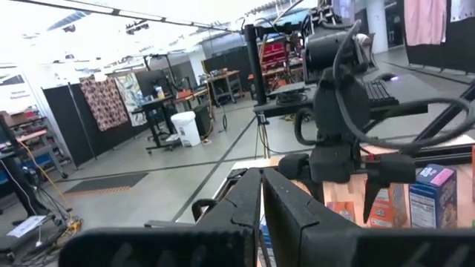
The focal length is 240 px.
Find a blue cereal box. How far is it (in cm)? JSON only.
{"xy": [433, 192], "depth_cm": 37.5}
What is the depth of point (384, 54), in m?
5.338
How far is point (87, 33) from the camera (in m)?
4.909
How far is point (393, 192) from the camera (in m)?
0.436
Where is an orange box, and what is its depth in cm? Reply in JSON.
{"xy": [345, 208], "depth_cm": 38.0}
